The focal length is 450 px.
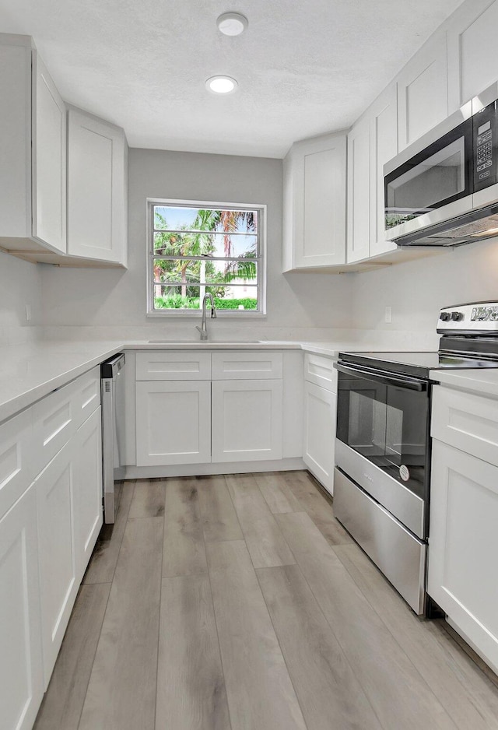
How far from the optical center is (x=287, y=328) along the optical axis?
3.65m

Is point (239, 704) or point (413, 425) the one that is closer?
point (239, 704)

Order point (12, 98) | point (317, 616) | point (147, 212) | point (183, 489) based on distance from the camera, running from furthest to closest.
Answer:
point (147, 212), point (183, 489), point (12, 98), point (317, 616)

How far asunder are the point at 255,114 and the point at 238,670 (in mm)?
2907

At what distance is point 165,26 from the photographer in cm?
202

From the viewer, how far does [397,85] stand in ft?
7.82

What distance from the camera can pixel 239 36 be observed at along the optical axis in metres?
2.08

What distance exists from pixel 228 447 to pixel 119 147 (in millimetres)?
2155

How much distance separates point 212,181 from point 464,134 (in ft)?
7.18

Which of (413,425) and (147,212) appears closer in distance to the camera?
(413,425)

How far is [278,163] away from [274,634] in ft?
10.7

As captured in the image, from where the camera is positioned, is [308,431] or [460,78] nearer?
[460,78]

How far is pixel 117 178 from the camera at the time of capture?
306 cm

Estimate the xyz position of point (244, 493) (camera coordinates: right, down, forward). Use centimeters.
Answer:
(-3, 78, 273)

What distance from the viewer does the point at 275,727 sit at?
3.76 feet

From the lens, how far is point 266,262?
3.61 meters

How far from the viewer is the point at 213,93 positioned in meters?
2.60

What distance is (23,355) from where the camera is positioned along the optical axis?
80.5 inches

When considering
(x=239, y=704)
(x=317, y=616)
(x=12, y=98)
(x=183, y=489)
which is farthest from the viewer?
(x=183, y=489)

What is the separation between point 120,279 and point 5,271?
968 millimetres

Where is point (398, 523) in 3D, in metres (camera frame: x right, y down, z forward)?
(0.57, 0.60, 1.71)

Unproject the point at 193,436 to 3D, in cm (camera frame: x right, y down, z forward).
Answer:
(-37, 47, 298)

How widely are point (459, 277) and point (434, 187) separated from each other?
591mm
